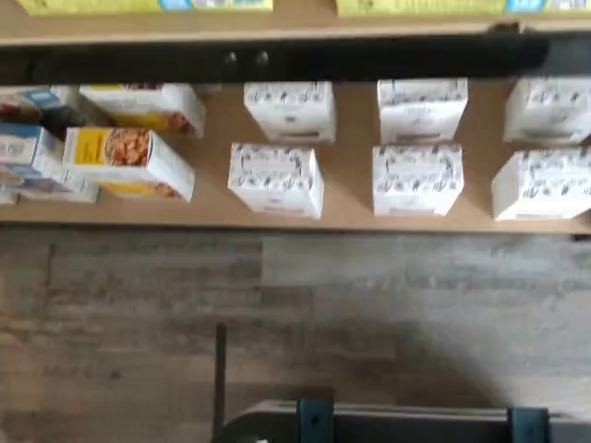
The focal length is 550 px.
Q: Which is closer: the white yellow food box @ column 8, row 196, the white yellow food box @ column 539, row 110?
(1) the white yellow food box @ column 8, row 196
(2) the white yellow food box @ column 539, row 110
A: 2
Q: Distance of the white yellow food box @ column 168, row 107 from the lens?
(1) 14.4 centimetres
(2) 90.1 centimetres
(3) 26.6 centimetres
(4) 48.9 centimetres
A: 2
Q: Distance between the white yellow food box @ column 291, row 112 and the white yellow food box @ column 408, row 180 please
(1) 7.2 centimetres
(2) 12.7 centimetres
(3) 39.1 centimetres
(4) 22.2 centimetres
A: 4
